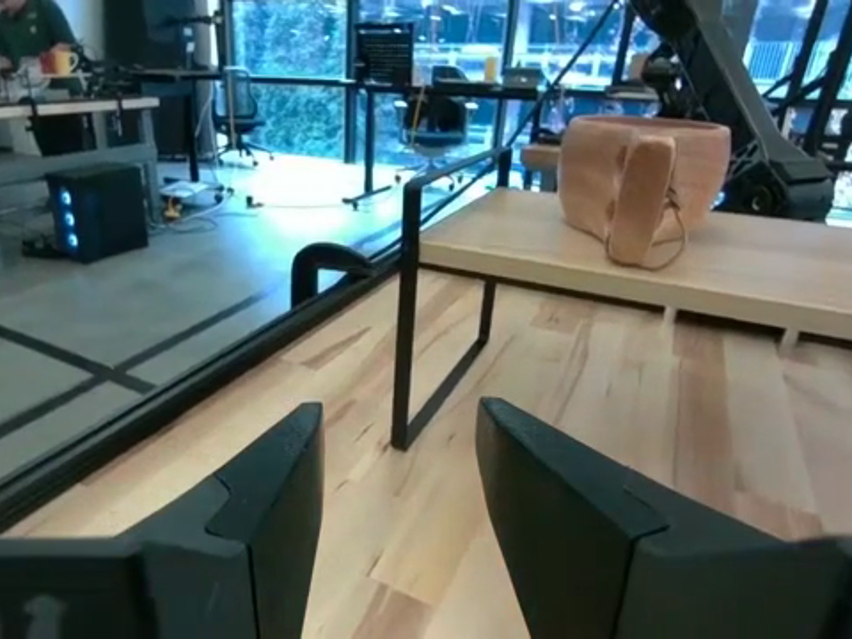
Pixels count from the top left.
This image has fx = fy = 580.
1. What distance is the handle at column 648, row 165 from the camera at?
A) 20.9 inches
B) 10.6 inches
B
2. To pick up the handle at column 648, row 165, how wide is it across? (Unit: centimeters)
2.2 centimeters
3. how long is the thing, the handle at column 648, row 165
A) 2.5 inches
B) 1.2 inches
A
